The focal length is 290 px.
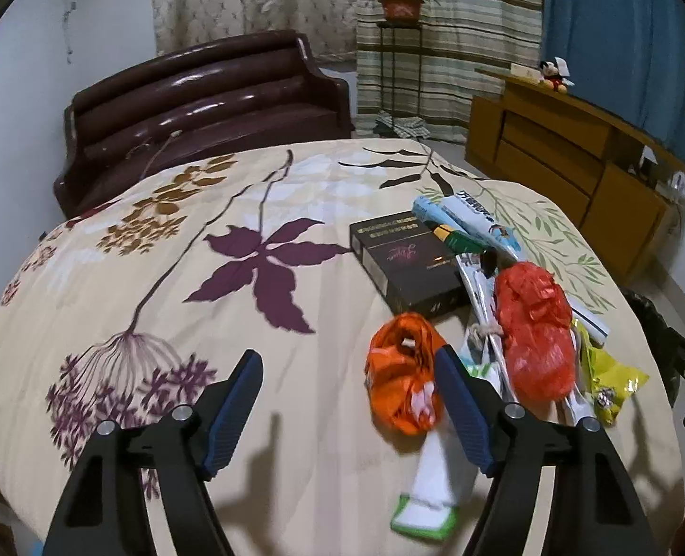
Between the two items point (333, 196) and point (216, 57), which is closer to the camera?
point (333, 196)

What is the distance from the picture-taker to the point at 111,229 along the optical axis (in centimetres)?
28.7

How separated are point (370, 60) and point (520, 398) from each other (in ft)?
7.89

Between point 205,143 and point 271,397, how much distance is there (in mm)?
1640

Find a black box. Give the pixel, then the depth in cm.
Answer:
[405, 260], 18.6 cm

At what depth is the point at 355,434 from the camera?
131mm

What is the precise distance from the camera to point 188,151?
1.30 metres

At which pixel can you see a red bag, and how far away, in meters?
[533, 331], 0.125 meters

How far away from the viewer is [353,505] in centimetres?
10.4

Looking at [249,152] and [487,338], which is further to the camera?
[249,152]

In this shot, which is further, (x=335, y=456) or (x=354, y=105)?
(x=354, y=105)

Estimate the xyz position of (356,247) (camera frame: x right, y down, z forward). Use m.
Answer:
(0.011, -0.023, 0.216)

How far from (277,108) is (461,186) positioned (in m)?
1.84

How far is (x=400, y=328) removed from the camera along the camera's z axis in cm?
13.5

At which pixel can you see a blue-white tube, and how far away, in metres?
(481, 222), 0.209 metres

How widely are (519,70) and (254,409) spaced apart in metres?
1.85

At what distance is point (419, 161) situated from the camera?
38.9 cm

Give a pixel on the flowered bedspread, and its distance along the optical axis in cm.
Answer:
(258, 199), 29.4 cm

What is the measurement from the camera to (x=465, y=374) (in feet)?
0.30

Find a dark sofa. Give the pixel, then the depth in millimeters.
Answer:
[201, 104], 1552 millimeters

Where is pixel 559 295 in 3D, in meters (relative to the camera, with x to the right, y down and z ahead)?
(0.119, 0.010, 0.127)

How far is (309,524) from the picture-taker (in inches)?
3.81

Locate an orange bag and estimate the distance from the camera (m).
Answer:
[403, 374], 0.125 m
